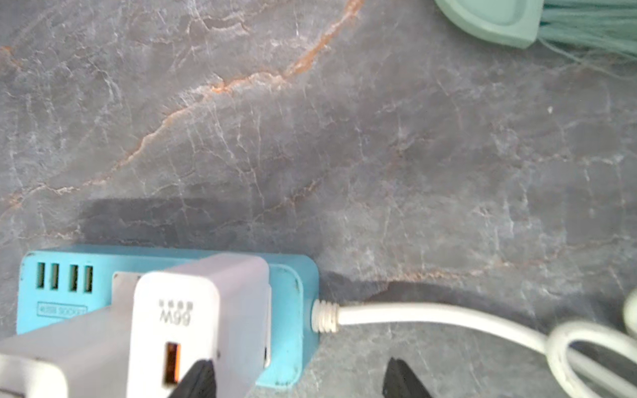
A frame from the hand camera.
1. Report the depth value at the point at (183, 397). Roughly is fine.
~76 millimeters
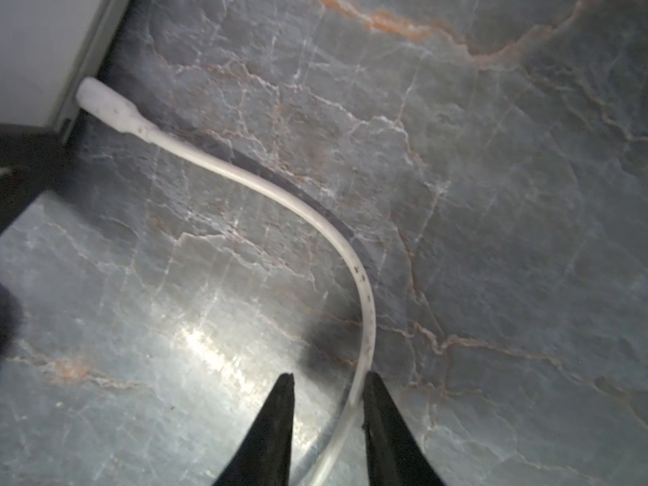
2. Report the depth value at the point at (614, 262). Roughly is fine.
~92 millimeters
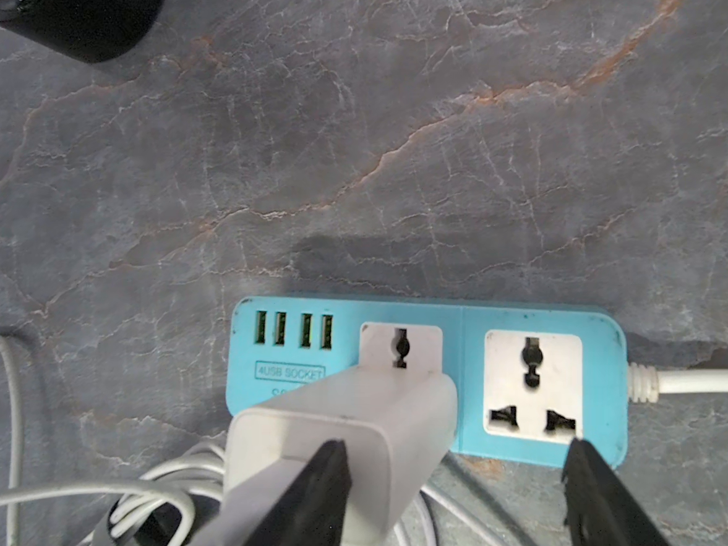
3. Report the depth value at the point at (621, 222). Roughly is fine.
~150 millimeters
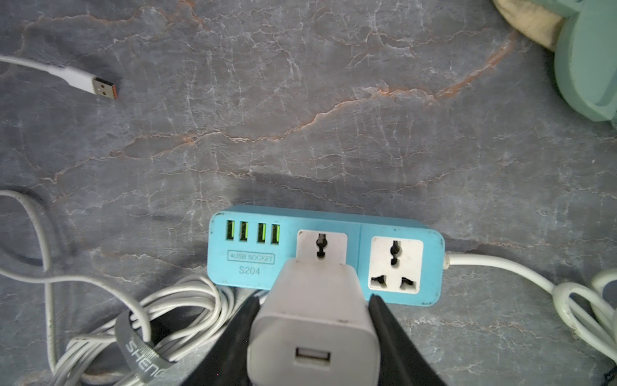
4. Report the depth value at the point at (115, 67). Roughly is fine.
~179 millimeters
